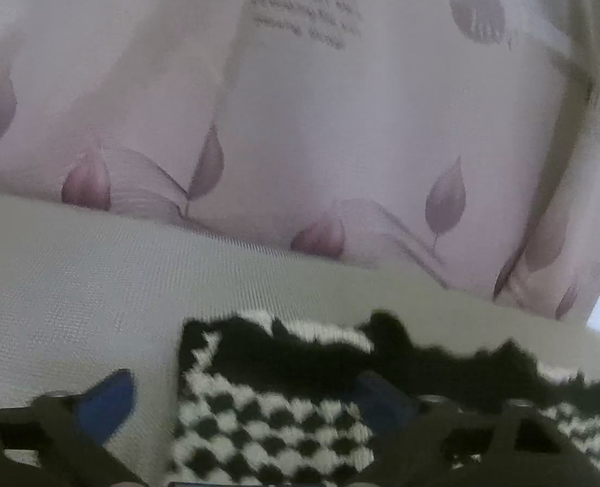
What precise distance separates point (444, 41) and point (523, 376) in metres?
0.333

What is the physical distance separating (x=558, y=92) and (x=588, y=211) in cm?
16.0

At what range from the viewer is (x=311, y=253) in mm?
438

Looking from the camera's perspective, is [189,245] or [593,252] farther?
[593,252]

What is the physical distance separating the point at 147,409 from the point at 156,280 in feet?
0.441

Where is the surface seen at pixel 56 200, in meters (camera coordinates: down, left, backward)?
(-0.052, 0.260, -0.378)

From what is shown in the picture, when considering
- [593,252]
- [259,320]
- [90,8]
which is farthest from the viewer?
[593,252]

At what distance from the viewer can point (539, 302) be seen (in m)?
0.507

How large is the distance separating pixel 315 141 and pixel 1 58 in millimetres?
340

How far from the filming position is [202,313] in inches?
10.63

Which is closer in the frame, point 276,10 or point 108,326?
point 108,326

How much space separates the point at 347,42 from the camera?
331 mm

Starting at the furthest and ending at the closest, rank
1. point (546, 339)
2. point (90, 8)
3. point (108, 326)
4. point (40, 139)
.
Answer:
point (546, 339)
point (40, 139)
point (90, 8)
point (108, 326)

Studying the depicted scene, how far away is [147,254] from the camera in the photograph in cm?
32.8

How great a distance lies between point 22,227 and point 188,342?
22.5 cm

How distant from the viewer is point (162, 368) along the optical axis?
0.206 m

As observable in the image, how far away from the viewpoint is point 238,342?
0.699 ft

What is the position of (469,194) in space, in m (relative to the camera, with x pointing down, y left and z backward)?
(-0.060, -0.200, -0.445)

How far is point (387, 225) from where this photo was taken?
0.445 metres

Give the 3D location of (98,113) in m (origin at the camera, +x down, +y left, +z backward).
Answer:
(-0.135, 0.196, -0.351)

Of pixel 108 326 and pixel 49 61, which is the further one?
pixel 49 61

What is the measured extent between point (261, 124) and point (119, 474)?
33.3 cm

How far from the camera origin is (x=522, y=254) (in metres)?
0.480
